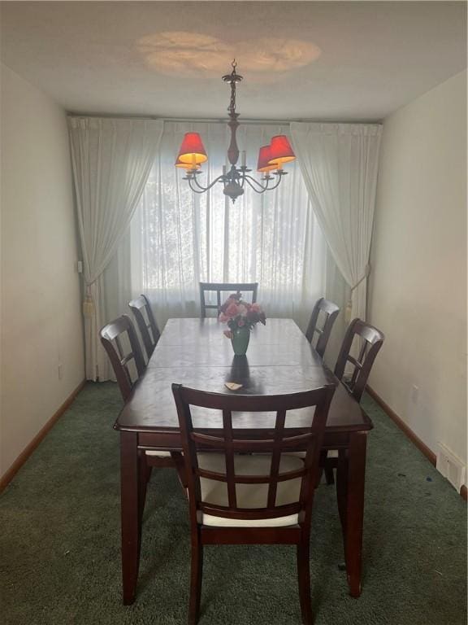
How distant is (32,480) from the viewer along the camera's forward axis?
250 cm

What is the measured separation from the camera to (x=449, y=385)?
2.60 metres

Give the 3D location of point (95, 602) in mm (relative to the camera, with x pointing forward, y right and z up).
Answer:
(1689, -553, -1157)

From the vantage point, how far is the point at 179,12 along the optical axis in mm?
1871

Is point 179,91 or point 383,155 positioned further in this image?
point 383,155

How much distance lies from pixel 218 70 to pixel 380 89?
1.16 m

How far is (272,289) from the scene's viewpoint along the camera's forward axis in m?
3.98

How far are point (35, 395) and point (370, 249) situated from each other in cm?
306

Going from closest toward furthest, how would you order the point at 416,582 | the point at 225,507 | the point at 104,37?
the point at 225,507
the point at 416,582
the point at 104,37

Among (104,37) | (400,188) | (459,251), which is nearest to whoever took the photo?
(104,37)

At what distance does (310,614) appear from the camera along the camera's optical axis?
5.17ft

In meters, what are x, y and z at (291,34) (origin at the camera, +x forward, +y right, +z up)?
(2.07, 0.28, 1.36)

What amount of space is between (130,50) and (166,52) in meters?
0.20

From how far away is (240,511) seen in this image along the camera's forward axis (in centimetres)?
150

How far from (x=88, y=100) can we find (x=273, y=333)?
7.45 feet

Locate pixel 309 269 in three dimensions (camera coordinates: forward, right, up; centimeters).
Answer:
(398, 71, 40)

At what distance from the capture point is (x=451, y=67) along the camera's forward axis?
2484 millimetres

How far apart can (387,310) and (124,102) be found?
2.69 meters

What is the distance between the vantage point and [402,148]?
333 cm

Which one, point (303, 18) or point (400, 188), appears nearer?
point (303, 18)

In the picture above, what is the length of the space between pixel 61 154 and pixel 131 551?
9.95 ft

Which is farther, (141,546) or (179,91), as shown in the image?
(179,91)

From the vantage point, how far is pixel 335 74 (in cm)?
261
